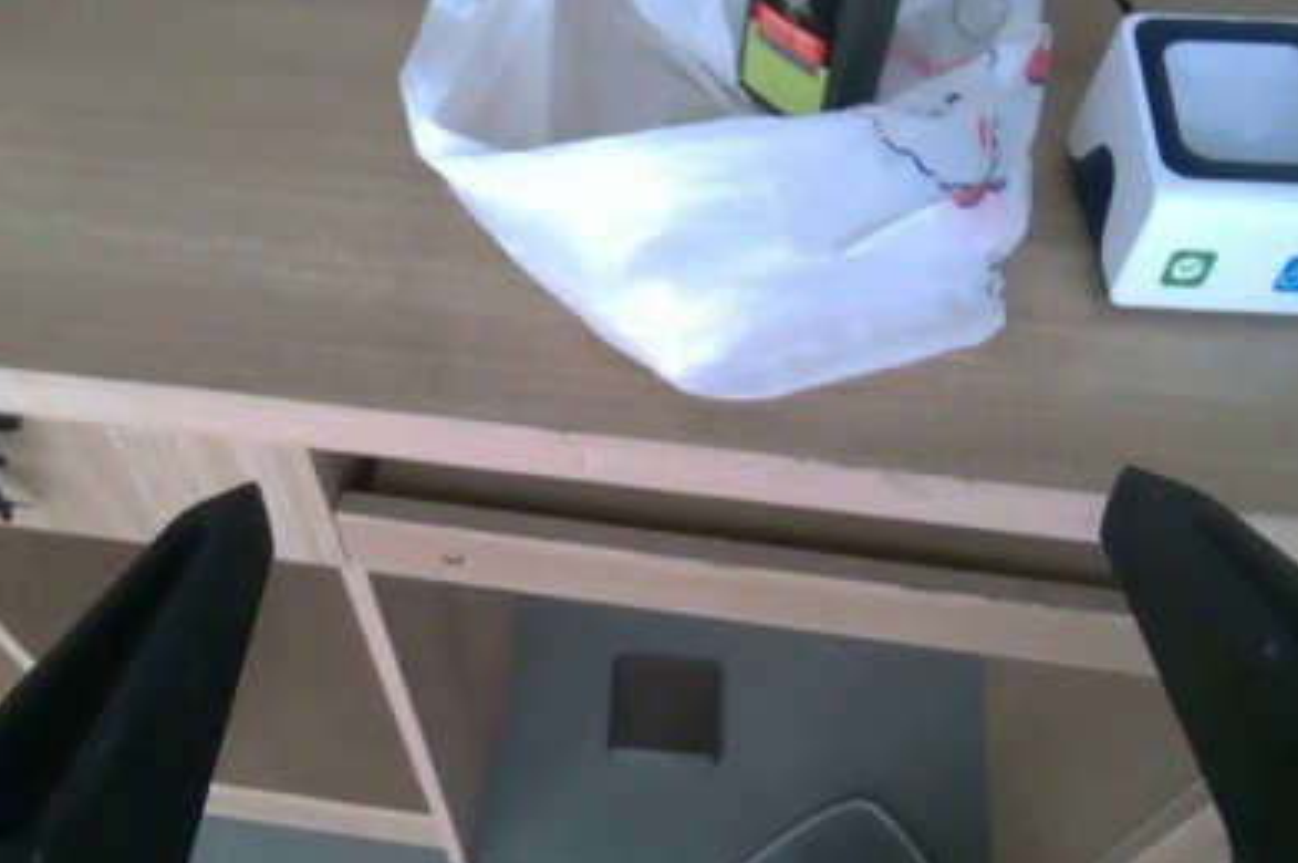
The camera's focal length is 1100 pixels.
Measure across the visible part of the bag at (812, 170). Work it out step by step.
True size ≈ 22.9 cm
Edge pixels: (439, 170), (1030, 170)
Apparent size = 1030 - 439 = 591 px
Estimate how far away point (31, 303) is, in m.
0.450
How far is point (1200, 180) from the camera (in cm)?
41.5
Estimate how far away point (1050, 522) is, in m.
0.416
